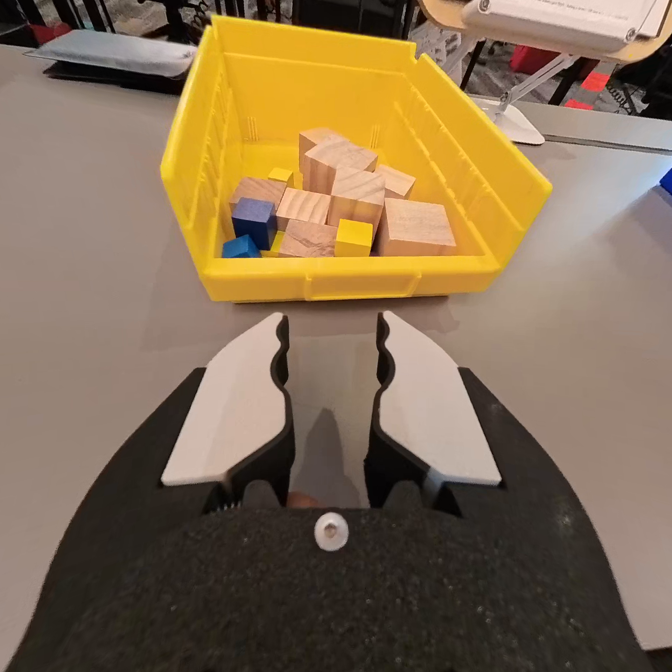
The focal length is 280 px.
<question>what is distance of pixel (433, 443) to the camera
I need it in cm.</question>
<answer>That's 6.8 centimetres.</answer>
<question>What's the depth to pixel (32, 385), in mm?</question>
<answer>About 168 millimetres from the camera.</answer>
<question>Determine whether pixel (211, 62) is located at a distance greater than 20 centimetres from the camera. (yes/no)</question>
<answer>Yes.</answer>
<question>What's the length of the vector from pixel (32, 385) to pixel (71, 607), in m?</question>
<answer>Around 0.188 metres.</answer>
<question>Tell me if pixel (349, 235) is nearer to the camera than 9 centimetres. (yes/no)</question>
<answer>No.</answer>
